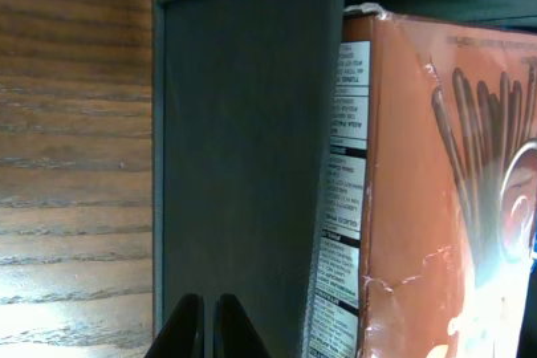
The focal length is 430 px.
Is the brown box seen at 431,204 leftward or rightward of the gripper? Answer: I'd say right.
